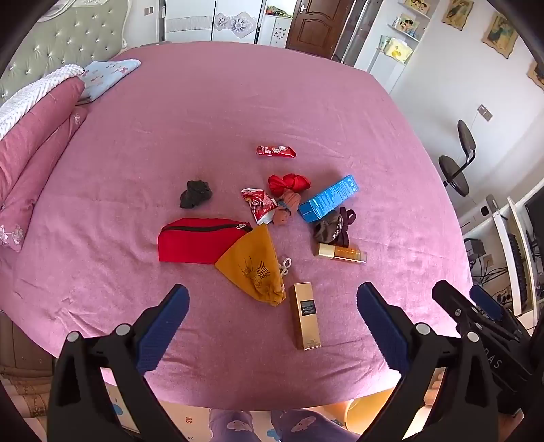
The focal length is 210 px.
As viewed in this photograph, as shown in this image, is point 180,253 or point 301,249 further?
point 301,249

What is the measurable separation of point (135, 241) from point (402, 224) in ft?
2.301

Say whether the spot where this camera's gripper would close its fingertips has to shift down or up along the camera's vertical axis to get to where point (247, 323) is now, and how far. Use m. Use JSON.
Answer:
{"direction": "down", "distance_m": 0.141}

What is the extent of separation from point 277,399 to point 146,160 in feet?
2.135

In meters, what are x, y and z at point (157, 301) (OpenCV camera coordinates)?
(-0.221, 0.143, 0.344)

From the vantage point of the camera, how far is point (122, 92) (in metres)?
0.622

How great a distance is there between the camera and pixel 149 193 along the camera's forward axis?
45.2 centimetres

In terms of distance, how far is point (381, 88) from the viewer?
110.7cm

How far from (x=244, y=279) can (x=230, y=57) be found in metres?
1.176

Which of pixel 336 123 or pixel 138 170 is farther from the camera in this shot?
pixel 336 123

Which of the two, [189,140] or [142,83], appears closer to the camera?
[189,140]

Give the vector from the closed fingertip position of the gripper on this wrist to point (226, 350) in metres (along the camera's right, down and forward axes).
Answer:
(-0.082, 0.186, 0.194)

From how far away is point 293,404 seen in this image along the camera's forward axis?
287 mm

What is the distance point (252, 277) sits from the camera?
0.376 metres

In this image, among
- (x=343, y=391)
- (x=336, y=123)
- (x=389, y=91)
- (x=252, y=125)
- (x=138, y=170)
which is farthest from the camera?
(x=389, y=91)

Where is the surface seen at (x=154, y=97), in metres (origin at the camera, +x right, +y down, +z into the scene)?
(-0.469, -0.521, 0.621)

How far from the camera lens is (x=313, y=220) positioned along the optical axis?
453 mm

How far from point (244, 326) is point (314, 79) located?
111.2 cm

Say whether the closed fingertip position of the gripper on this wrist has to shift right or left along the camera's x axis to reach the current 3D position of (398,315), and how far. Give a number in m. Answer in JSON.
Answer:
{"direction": "right", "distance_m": 0.058}

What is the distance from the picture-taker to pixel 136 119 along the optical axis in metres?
0.555

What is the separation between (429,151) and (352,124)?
1688 millimetres

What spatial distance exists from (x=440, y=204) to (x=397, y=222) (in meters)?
0.323

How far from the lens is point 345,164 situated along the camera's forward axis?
1.966 ft

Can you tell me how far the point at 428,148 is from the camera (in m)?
1.671

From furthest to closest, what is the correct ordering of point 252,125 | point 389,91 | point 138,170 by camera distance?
1. point 389,91
2. point 252,125
3. point 138,170

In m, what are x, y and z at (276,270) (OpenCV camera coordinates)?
(0.007, 0.073, 0.354)

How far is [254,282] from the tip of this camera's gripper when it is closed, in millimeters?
247
